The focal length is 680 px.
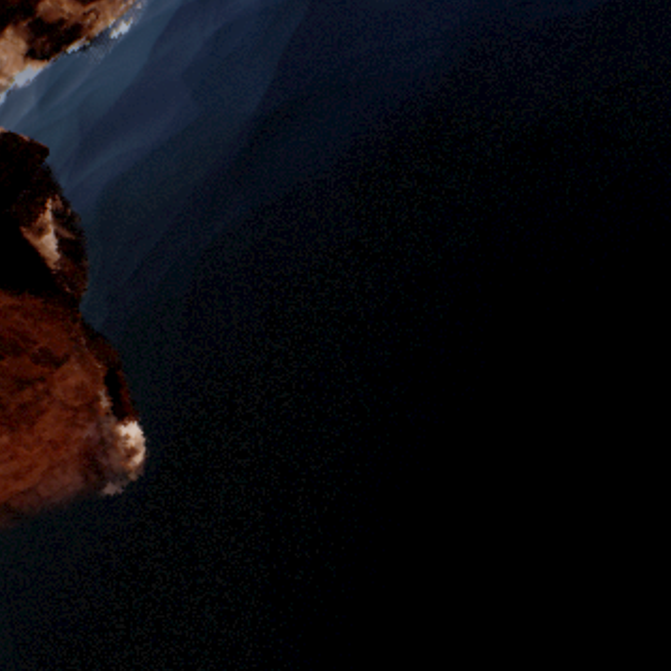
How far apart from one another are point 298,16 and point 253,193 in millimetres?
6632

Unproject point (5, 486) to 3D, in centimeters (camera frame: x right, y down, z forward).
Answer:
(-611, 278, 1248)

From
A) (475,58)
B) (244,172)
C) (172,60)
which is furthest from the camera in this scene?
(172,60)

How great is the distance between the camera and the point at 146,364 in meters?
12.7

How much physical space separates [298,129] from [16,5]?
24127mm

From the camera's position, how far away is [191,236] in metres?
14.4

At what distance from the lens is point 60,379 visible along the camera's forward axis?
534 inches

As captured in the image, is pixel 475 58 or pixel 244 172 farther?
pixel 244 172

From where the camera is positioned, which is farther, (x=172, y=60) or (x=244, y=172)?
(x=172, y=60)

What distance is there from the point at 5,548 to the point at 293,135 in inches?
387

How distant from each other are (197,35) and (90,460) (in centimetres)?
1384

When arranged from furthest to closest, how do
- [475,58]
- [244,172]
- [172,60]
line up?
[172,60], [244,172], [475,58]

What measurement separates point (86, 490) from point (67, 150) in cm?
1197

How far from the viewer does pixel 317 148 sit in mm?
14127

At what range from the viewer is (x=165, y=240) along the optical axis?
14714 mm

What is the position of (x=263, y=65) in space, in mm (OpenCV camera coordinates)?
(-1837, -6846, 17273)

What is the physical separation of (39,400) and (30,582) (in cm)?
386

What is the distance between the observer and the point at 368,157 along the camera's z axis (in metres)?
13.2

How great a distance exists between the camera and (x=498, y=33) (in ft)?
44.6

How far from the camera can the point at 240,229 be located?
45.0 feet

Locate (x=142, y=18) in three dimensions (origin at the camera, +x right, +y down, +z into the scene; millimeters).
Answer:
(-6576, -10742, 22992)

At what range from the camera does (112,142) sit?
18.7 metres
